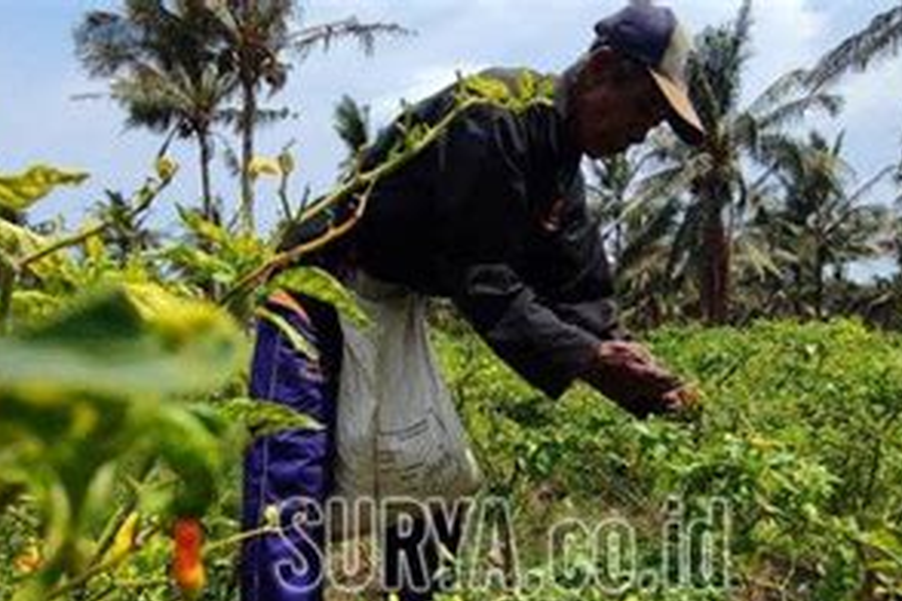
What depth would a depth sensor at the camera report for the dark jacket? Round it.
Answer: ~4.2 metres
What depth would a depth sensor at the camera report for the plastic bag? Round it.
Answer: ~4.3 metres
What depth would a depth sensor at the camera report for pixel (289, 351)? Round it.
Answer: ~4.2 metres
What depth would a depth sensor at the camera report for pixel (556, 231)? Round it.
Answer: ~4.5 metres
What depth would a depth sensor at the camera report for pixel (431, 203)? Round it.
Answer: ~4.2 metres
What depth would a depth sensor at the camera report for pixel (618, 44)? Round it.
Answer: ~4.2 metres
